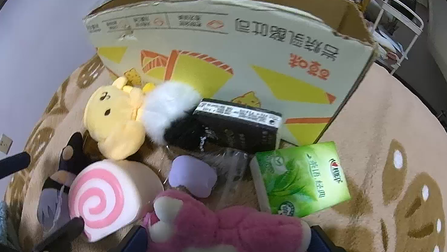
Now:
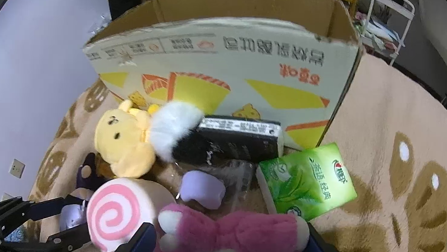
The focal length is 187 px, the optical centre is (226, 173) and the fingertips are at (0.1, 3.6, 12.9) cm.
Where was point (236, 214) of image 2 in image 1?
[238, 209]
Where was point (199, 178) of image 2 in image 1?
[191, 164]
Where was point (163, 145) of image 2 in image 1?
[155, 126]
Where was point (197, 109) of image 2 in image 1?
[195, 92]
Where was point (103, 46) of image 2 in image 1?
[105, 18]
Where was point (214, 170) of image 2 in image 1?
[206, 157]
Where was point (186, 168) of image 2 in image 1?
[177, 152]
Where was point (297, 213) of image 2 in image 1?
[291, 209]
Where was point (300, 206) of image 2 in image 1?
[294, 202]
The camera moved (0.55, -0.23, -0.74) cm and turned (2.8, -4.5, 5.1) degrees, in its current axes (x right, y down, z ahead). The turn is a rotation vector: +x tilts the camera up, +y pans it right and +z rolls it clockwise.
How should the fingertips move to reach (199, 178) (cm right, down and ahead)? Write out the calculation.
In image 1: (191, 164)
Lens distortion: small
With the camera's turn undone = (191, 164) rotated by (-2.8, 4.5, -5.1) degrees = (206, 176)
Shift in x = 206 - 199 = 7 px, too small to triangulate
Depth by eye ≈ 16.1 cm
Right of the camera = (x - centre x) * depth / focal length = (199 - 226) * 16.1 / 187 = -2.3 cm
Down from the camera = (y - centre y) * depth / focal length = (178 - 173) * 16.1 / 187 = 0.4 cm
From the fingertips = (right, down, depth) - fingertips = (-2.3, 0.4, 16.1) - (0.1, 3.6, 12.9) = (-2.4, -3.2, 3.2) cm
Between the fingers? no
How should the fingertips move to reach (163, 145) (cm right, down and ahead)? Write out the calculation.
In image 1: (155, 126)
Lens distortion: small
With the camera's turn undone = (155, 126) rotated by (-2.8, 4.5, -5.1) degrees = (169, 142)
Shift in x = 169 - 163 = 6 px, too small to triangulate
Depth by eye ≈ 14.9 cm
Right of the camera ≈ -5.3 cm
Down from the camera ≈ -2.3 cm
From the fingertips = (right, down, depth) - fingertips = (-5.3, -2.3, 14.9) - (0.1, 3.6, 12.9) = (-5.4, -5.9, 2.0) cm
Between the fingers? no
